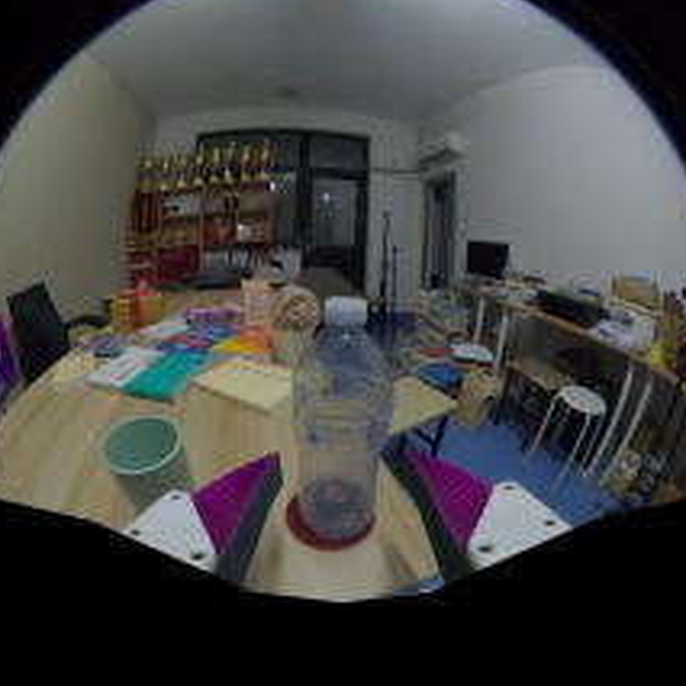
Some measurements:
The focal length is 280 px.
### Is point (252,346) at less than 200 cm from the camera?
yes

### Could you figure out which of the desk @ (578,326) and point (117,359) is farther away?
the desk @ (578,326)

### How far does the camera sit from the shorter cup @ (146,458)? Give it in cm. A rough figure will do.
21 cm

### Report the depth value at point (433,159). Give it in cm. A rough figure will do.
295 cm

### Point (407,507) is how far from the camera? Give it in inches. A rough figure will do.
10 in

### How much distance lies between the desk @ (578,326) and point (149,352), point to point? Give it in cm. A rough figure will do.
193 cm

